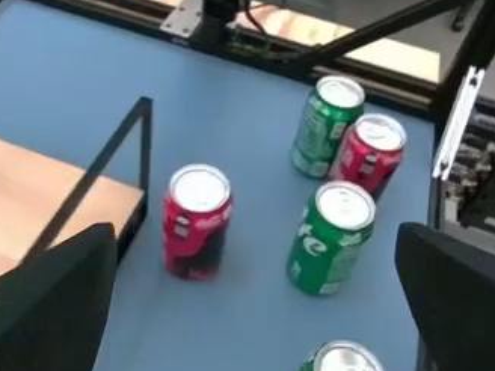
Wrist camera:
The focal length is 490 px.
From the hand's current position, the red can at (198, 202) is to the left.
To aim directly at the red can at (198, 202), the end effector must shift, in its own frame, down.
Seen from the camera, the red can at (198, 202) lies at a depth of 434 mm.
